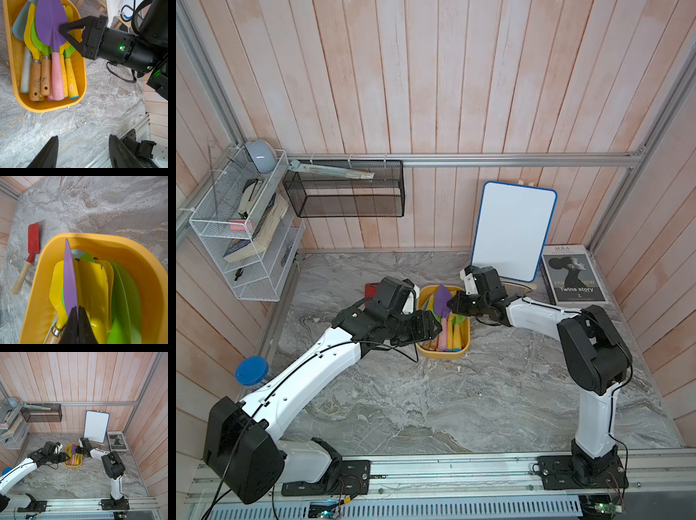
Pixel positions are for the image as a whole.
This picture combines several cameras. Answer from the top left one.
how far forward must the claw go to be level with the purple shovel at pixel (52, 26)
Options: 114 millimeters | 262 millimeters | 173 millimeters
173 millimeters
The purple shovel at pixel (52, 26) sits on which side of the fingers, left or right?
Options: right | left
left
